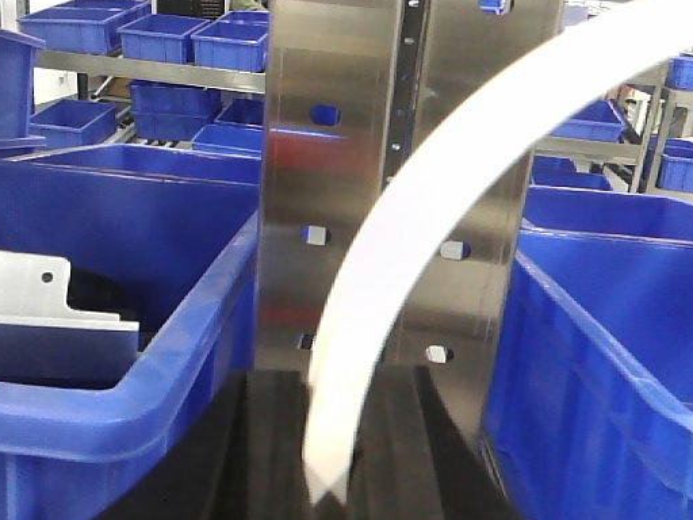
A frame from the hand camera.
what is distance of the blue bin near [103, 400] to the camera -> 215 mm.
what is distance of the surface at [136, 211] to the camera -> 702 mm.
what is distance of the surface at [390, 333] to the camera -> 307 mm.
